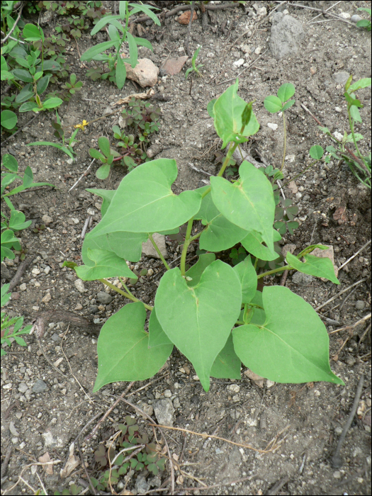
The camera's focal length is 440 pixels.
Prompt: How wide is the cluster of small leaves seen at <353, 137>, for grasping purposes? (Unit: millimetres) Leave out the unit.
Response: 45

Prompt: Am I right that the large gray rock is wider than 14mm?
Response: yes

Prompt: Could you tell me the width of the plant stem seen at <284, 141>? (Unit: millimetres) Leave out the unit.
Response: 2

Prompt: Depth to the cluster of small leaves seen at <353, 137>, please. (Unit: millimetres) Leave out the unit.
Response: 364

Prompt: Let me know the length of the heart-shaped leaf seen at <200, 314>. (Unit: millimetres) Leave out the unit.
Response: 80

